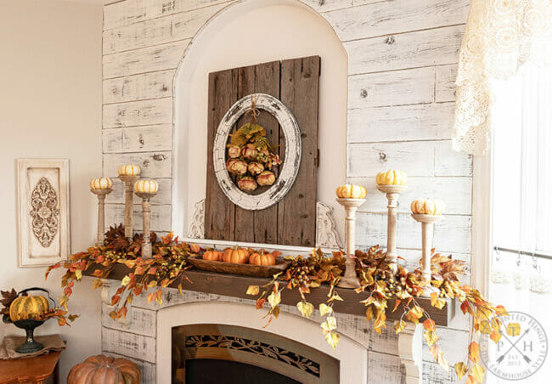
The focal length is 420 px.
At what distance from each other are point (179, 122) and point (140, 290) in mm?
935

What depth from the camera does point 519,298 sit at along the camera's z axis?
142cm

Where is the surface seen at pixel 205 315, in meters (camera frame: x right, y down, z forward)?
(-0.37, 0.65, 2.21)

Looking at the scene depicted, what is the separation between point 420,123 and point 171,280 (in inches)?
51.7

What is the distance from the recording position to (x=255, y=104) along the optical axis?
210 centimetres

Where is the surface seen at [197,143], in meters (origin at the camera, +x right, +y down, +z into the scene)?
(-0.44, -0.27, 2.36)

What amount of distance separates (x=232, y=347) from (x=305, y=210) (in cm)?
83

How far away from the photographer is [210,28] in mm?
2252

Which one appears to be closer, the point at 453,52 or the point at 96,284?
the point at 453,52

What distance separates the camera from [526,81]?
1.37 metres

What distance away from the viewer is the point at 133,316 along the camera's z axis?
245cm

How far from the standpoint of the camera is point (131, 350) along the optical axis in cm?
247

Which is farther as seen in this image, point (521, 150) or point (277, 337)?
point (277, 337)

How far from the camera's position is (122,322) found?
2.44 metres

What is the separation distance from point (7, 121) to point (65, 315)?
1.20 meters

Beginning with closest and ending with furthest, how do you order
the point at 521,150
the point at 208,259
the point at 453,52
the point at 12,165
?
the point at 521,150 → the point at 453,52 → the point at 208,259 → the point at 12,165

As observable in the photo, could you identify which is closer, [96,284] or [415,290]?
[415,290]

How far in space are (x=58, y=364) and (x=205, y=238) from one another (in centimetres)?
126

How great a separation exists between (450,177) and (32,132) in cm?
232

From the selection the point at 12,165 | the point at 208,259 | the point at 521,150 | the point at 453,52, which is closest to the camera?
the point at 521,150

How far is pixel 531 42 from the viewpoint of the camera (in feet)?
3.46

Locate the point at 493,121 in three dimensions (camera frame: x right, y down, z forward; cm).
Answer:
(69, -23, 133)

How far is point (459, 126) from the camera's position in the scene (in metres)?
1.42
